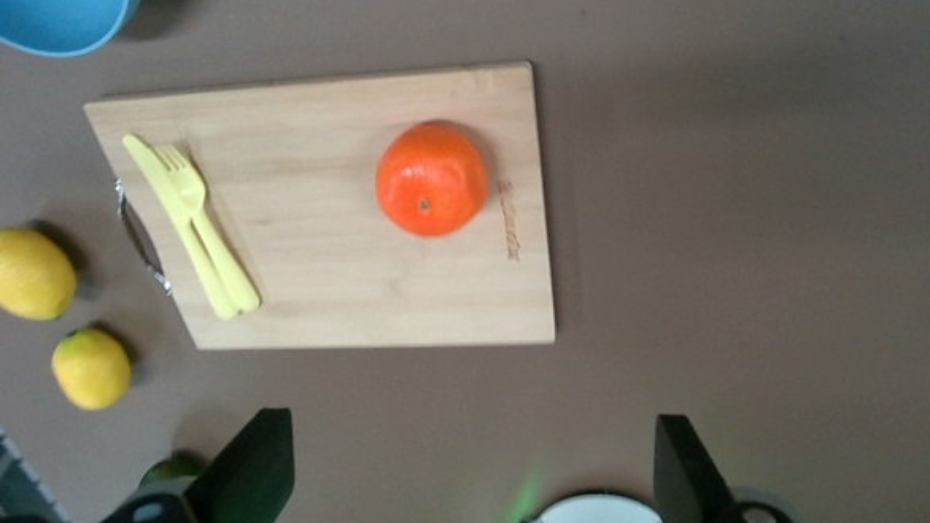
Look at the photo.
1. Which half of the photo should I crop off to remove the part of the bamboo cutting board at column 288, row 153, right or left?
Left.
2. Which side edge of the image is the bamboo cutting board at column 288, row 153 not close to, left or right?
Right.
